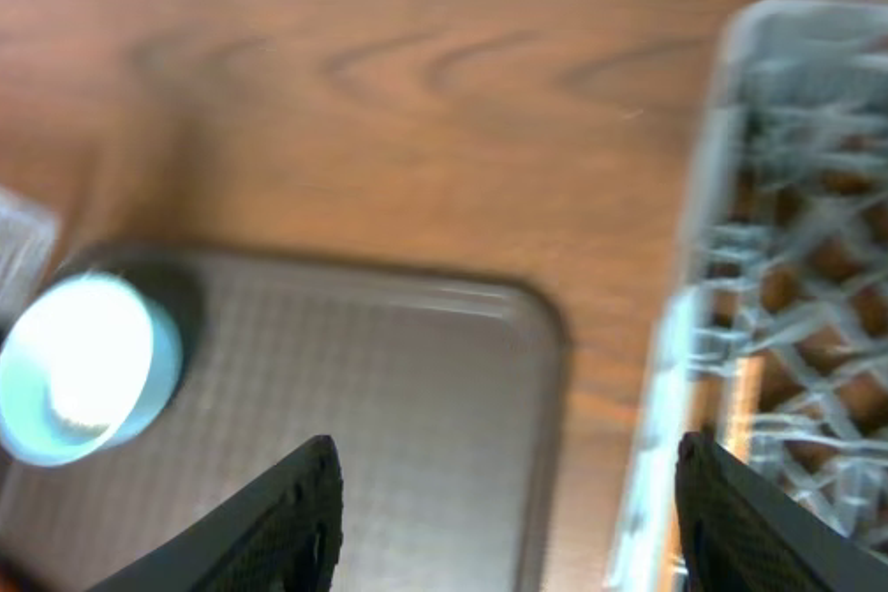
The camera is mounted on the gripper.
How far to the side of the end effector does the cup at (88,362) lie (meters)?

0.305 left

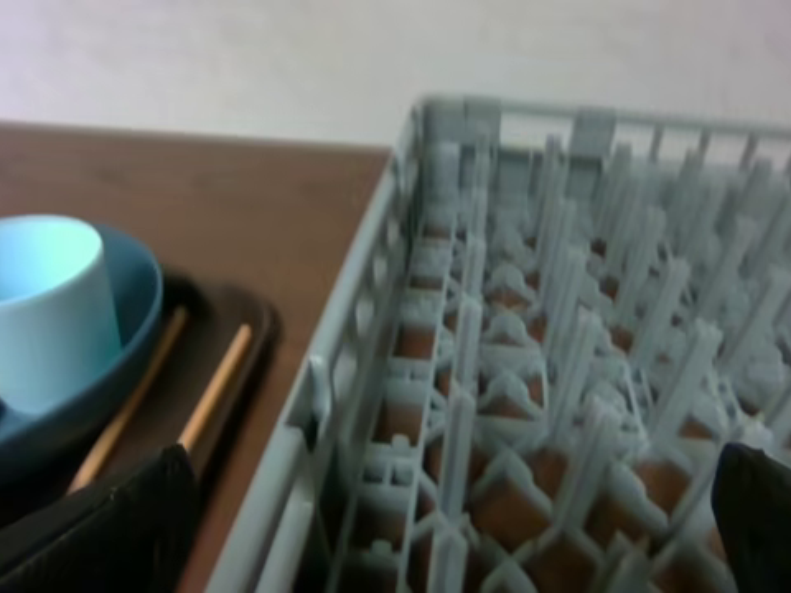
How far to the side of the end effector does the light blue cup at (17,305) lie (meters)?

0.182 left

